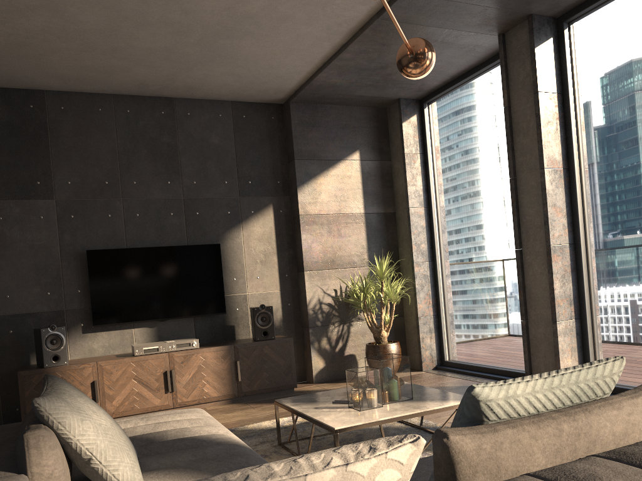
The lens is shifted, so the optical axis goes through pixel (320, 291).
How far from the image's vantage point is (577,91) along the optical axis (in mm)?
4329

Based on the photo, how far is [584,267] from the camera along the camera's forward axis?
438 cm

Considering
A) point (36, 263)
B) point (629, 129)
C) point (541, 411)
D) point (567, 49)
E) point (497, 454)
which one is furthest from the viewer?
point (36, 263)

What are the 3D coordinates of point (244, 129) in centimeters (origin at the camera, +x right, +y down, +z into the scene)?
(-81, -171, 587)

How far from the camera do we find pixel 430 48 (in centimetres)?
264

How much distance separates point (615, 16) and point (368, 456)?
4.23 metres

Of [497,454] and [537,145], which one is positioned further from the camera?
[537,145]

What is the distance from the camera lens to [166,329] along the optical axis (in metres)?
5.49

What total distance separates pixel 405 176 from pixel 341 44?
5.86 feet

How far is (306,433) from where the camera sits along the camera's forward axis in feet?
12.6

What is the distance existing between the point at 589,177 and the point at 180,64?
11.5 feet

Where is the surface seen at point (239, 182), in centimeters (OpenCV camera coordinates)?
(-86, -115, 583)

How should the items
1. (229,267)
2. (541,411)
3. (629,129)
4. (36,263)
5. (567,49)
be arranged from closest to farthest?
(541,411), (629,129), (567,49), (36,263), (229,267)

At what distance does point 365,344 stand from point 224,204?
2164mm

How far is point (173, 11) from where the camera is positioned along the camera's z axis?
3901 mm

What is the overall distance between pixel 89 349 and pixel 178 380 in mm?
946

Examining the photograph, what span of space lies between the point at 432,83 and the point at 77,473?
16.2 feet

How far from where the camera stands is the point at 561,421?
53.5 inches

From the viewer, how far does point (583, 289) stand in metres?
4.38

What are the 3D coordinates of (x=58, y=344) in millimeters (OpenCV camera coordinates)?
(-2220, 448, 4684)

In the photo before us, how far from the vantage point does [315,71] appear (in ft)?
17.1

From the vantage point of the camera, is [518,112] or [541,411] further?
[518,112]

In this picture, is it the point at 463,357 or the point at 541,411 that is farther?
the point at 463,357
